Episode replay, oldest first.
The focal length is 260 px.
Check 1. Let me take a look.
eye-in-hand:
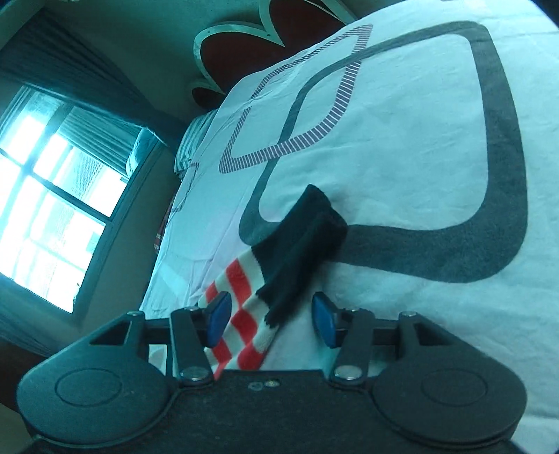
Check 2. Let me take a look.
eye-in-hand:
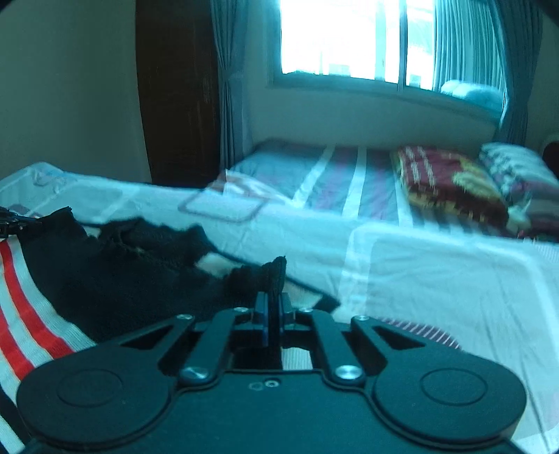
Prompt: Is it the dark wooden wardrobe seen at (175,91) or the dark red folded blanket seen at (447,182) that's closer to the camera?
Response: The dark red folded blanket.

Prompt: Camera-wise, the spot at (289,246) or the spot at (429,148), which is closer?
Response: The spot at (289,246).

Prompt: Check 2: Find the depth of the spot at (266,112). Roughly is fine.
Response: 1.6 m.

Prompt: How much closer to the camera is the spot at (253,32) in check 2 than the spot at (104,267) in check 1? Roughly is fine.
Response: 0.3 m.

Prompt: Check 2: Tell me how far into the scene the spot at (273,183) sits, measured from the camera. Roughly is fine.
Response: 1.1 m.

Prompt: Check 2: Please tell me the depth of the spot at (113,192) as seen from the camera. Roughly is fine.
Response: 0.4 m.

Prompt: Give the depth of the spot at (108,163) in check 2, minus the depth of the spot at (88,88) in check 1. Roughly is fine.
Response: 0.5 m.

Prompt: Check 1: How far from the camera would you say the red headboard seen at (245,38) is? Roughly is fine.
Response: 1.1 m.

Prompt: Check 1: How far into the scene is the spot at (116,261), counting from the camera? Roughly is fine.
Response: 1.7 m.

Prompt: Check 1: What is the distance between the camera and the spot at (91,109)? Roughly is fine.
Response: 1.4 m.

